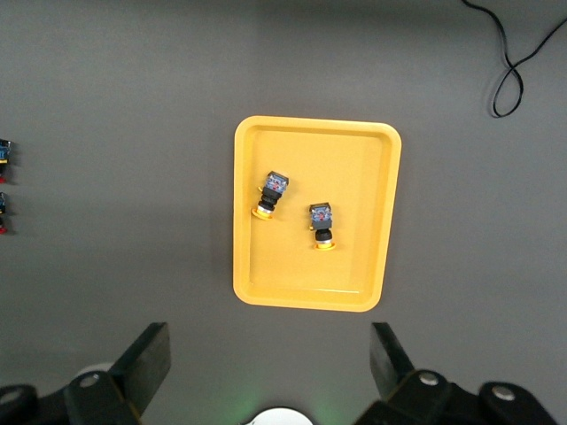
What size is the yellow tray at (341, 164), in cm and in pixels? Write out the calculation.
True size ~ 33.1 cm
Opposite edges: (307, 307), (319, 120)
Apparent size = sqrt((319 - 307)**2 + (307 - 120)**2) = 187 px
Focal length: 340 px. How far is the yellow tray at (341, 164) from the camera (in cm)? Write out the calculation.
Depth = focal length * true size / apparent size = 340 * 33.1 / 187 = 60.2 cm
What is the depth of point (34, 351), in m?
0.719
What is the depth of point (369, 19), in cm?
52.1
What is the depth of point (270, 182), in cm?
56.3
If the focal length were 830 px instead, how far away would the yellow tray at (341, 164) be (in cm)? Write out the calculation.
Depth = focal length * true size / apparent size = 830 * 33.1 / 187 = 146.9 cm
